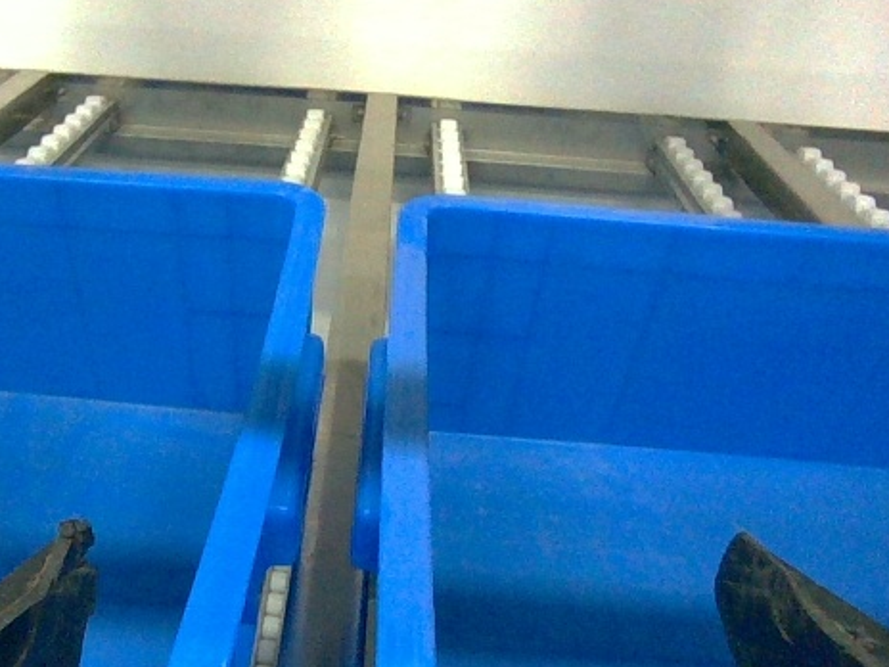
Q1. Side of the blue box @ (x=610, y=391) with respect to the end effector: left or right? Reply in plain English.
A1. Measured against the claw, the blue box @ (x=610, y=391) lies right.

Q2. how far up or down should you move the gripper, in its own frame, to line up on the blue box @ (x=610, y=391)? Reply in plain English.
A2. The TCP, moving up or down in the tool frame to center on the blue box @ (x=610, y=391), needs to go 6.3 in down.

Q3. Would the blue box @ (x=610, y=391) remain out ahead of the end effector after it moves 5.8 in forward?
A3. Yes

